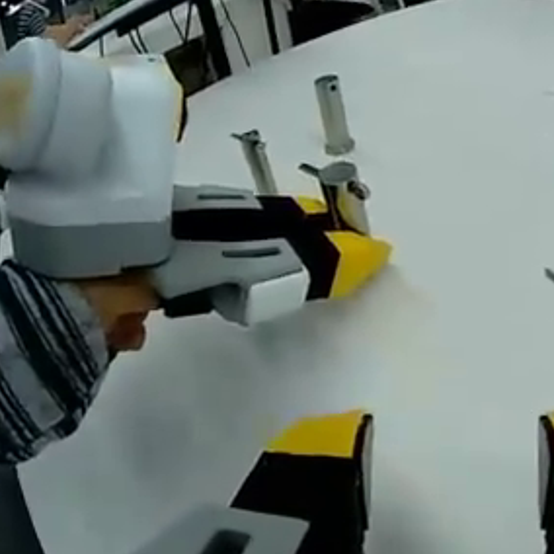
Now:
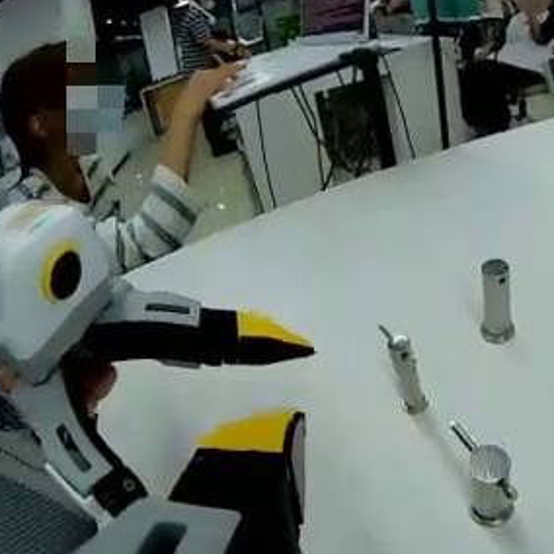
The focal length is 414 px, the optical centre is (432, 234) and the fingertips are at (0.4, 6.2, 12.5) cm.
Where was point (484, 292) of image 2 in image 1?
[322, 115]
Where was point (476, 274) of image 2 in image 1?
[312, 97]
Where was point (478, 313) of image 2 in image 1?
[321, 137]
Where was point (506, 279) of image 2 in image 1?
[337, 87]
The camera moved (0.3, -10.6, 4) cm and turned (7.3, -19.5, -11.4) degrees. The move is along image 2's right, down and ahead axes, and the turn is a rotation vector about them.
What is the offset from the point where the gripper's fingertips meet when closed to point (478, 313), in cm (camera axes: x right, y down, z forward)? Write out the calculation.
Same point in image 1: (321, 137)
Lens distortion: small
Without the rotation = (321, 137) rotated by (-7.3, 19.5, 11.4) degrees = (480, 188)
Parallax in y = 188 − 313 = -125 px
Pixels from centre = 188 − 234 = -46 px
Depth = (focal length × move down − pixels from centre × move ahead) ÷ parallax = (414 × (-10.6) − (-46) × 4) ÷ (-125) = (-4388.4 − (-184)) ÷ (-125) = -4204.4 ÷ (-125) = 33.6 cm
Right of the camera = (x − centre x) × depth ÷ focal length = (478 − 432) × 33.6 ÷ 414 = 3.7 cm
Down from the camera = (y − centre y) × depth ÷ focal length = (313 − 234) × 33.6 ÷ 414 = 6.4 cm
From the fingertips = (right, down, depth) − fingertips = (3.7, 6.4, 33.6) − (0.4, 6.2, 12.5) = (3.3, 0.2, 21.1) cm
Between the fingers? no
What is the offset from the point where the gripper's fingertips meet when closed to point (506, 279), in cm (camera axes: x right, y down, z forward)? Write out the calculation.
Same point in image 1: (337, 87)
Lens distortion: too large to triangulate
Depth ≈ 27.7 cm
Right of the camera = (x − centre x) × depth ÷ focal length = (506 − 432) × 27.7 ÷ 414 = 5.0 cm
Down from the camera = (y − centre y) × depth ÷ focal length = (279 − 234) × 27.7 ÷ 414 = 3.0 cm
From the fingertips = (right, down, depth) − fingertips = (5.0, 3.0, 27.7) − (0.4, 6.2, 12.5) = (4.6, -3.2, 15.2) cm
Between the fingers? no
